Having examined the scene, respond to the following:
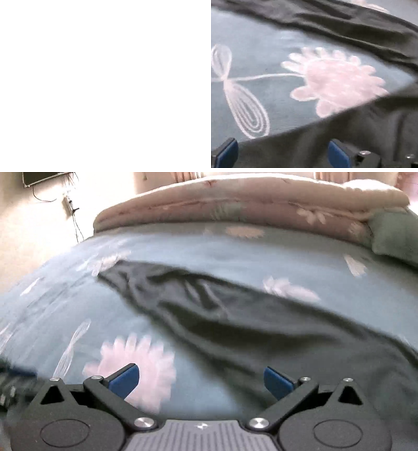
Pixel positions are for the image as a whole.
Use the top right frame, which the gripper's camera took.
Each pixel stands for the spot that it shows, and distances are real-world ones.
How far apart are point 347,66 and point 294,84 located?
0.094 meters

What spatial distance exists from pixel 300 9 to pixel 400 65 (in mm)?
208

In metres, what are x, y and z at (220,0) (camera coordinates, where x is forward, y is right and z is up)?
(0.327, -0.163, 0.154)

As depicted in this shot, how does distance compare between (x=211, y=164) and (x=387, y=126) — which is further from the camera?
(x=387, y=126)

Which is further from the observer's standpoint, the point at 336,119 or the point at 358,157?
the point at 336,119

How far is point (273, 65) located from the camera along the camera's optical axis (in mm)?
256

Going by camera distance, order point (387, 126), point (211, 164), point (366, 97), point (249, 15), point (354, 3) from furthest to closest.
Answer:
point (354, 3), point (249, 15), point (366, 97), point (387, 126), point (211, 164)

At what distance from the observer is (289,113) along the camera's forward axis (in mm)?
214

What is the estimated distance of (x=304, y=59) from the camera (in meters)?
0.282

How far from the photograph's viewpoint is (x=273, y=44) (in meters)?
0.286

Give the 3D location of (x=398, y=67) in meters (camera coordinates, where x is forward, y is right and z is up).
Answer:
(0.343, 0.146, 0.030)

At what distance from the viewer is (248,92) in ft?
0.709

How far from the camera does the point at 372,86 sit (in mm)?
287

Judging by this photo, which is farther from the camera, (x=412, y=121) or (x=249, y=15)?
(x=249, y=15)

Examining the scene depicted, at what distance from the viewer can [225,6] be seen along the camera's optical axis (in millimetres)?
314

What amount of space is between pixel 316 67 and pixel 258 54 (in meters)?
0.079

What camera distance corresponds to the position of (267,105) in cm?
21.3

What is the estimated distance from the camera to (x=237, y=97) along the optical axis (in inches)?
8.15

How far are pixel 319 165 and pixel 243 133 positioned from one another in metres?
0.077

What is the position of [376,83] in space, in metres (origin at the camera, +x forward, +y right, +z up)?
(0.294, 0.090, 0.001)

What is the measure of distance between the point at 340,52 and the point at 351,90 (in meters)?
0.080

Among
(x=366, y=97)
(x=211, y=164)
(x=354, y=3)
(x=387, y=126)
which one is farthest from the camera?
(x=354, y=3)

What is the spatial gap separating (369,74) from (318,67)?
0.264 ft
